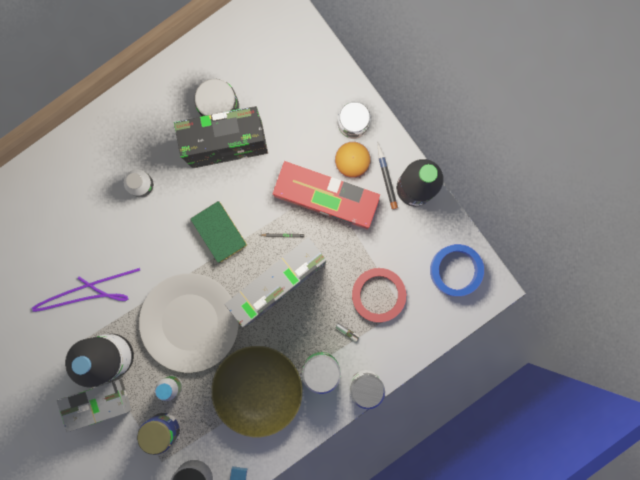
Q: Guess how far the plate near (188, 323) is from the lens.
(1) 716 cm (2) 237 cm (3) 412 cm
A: 2
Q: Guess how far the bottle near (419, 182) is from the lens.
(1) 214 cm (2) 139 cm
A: 1
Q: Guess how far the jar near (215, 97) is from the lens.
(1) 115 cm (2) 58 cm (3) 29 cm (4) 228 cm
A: 4
